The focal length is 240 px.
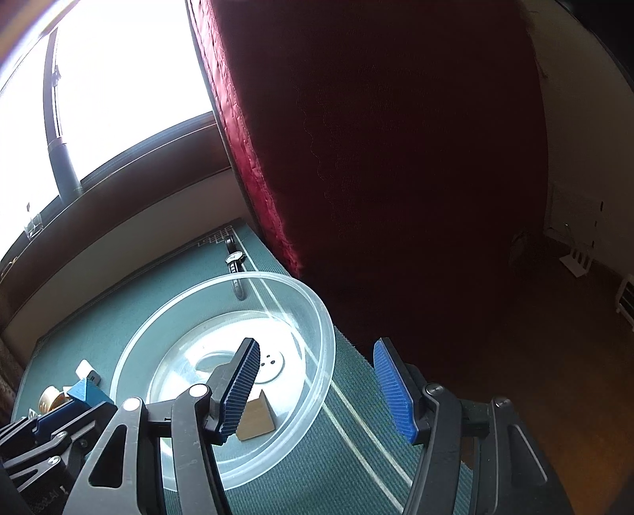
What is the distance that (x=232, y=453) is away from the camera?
0.136 meters

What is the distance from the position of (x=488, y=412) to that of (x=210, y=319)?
0.277 m

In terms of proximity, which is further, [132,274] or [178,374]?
[132,274]

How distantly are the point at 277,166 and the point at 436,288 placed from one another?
0.408 meters

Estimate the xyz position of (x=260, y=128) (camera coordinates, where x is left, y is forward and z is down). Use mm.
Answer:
(70, 248, -181)

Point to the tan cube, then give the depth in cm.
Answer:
(256, 415), 14.9 cm

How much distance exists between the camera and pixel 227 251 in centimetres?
40.6

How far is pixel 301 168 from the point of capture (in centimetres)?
28.5

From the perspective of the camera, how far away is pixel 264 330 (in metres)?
0.233

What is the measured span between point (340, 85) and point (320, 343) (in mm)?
308

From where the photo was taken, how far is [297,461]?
0.127 metres

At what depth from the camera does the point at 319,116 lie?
0.847 ft

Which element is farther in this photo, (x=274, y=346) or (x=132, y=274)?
(x=132, y=274)

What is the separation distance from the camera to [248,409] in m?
0.150

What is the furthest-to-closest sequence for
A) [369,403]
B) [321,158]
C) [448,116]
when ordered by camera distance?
[448,116]
[321,158]
[369,403]

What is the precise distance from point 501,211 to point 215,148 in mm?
739

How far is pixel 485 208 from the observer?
1.550 feet

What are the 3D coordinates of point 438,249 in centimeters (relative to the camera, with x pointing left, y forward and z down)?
(-23.6, 43.8, -5.7)
